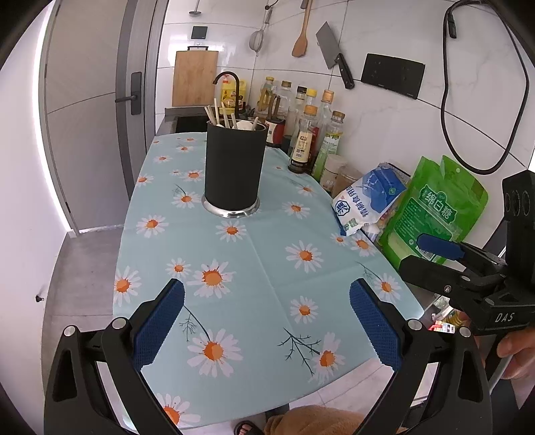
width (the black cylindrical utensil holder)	0.100 m
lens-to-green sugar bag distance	0.261 m
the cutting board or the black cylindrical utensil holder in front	the black cylindrical utensil holder
